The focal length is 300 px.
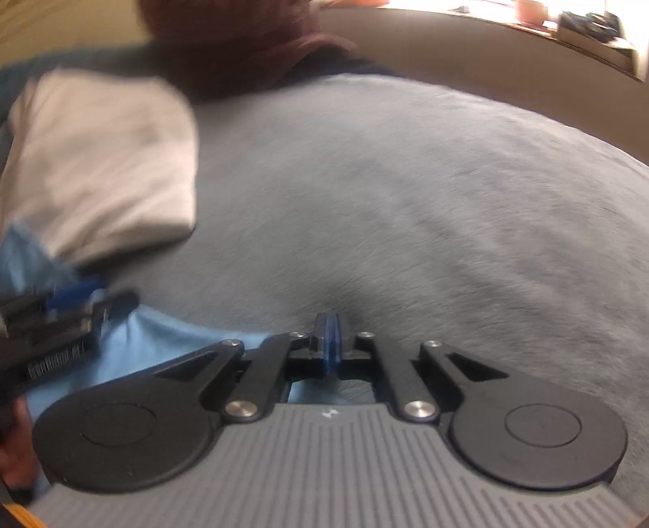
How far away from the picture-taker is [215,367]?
0.077 metres

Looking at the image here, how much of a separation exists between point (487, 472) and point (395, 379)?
0.037 meters

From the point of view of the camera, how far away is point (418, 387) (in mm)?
70

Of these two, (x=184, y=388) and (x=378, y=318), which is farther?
(x=378, y=318)

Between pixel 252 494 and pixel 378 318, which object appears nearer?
pixel 252 494

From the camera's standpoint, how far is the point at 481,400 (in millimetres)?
60

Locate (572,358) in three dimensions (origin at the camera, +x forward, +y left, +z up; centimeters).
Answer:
(12.9, -14.1, -5.1)

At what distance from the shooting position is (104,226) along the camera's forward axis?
20.1cm

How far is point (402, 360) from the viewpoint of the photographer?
85 millimetres

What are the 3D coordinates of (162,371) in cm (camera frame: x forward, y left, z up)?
(7.2, 4.7, -2.8)

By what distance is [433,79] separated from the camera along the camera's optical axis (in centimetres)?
91.5

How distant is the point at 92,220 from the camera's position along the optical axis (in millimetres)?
194

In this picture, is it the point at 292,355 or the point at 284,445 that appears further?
the point at 292,355

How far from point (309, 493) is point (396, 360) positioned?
5.3 centimetres

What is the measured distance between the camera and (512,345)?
14.3cm

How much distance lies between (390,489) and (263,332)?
0.136 m

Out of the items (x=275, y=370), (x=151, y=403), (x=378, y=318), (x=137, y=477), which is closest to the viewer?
(x=137, y=477)

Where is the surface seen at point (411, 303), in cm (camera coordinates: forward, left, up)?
(17.1, -4.7, -1.9)

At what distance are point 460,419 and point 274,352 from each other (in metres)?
0.058

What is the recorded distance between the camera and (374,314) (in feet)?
0.555

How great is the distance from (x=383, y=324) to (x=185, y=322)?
0.404ft

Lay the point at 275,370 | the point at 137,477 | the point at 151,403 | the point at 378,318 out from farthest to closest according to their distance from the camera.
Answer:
1. the point at 378,318
2. the point at 275,370
3. the point at 151,403
4. the point at 137,477

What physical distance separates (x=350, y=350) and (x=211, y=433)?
0.062 meters
